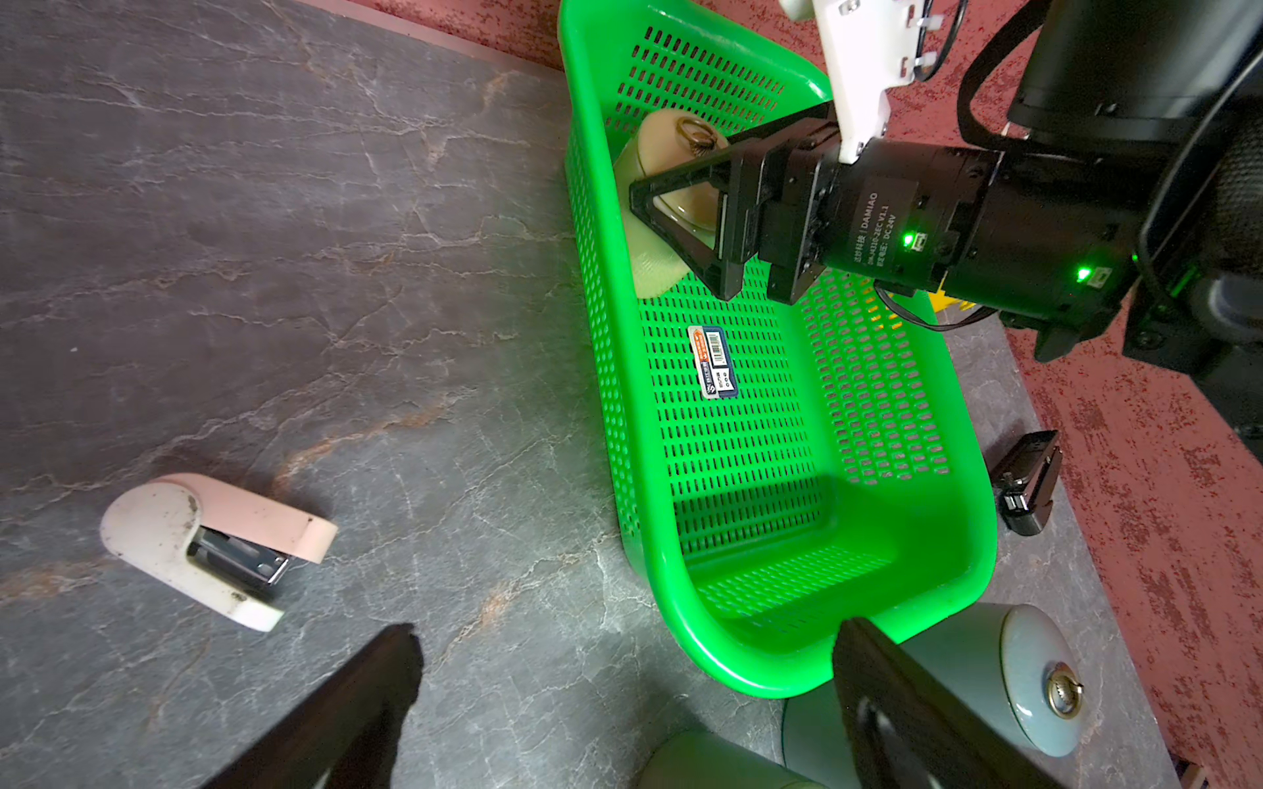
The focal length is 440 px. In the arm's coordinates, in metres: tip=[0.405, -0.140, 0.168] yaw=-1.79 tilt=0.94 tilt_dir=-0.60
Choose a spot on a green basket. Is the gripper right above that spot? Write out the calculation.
Green basket: pixel (804, 500)
Where the gripper would land: (482, 606)
Error right in the picture ≈ 0.235 m
Error up in the picture ≈ 0.066 m
Picture right, in the arm's axes = (cos(yaw), sin(yaw)) = (cos(-1.79), sin(-1.79)) = (-0.217, -0.976)
Picture up, in the arm's axes = (-sin(yaw), cos(yaw)) = (0.976, -0.217)
Move = error right × picture right + error up × picture up = 0.235 × (-0.217, -0.976) + 0.066 × (0.976, -0.217) = (0.013, -0.244) m
Goal = tip + move = (0.405, -0.140) + (0.013, -0.244) = (0.418, -0.384) m
Distance to move = √(0.013² + (-0.244)²) = 0.244 m
Lined up (within 0.02 m)? 0.244 ≥ 0.02, so no
